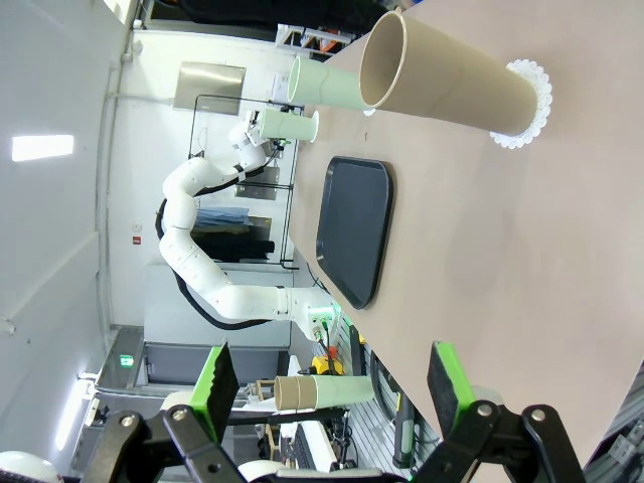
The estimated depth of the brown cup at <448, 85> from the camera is 25 centimetres.
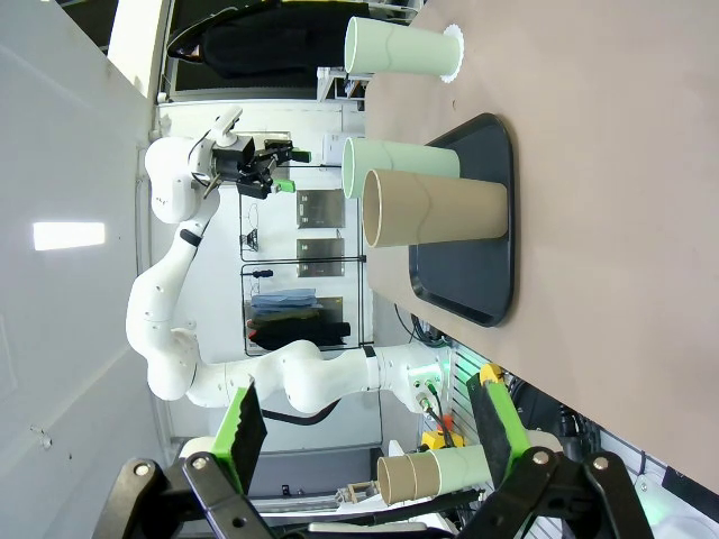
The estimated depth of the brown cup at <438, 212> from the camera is 41 centimetres.
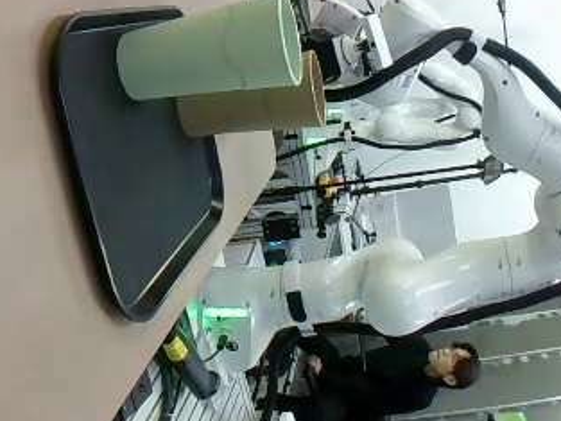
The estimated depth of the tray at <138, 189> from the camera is 59 centimetres.
